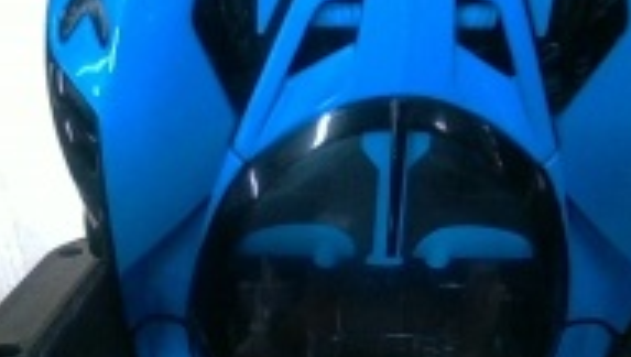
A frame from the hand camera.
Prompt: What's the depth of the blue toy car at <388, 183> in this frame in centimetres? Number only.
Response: 6.9

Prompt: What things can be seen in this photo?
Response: a blue car, a dark block-like part, a pale surface

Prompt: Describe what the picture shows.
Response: A close-up from above of a shiny bright blue car with a dark, curved window, next to a dark part at the lower left and a pale surface.

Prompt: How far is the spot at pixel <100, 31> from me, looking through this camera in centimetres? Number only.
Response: 6.8

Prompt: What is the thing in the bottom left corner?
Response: a dark, block-like part

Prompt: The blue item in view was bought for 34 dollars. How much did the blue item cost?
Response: The blue item cost 34 dollars.

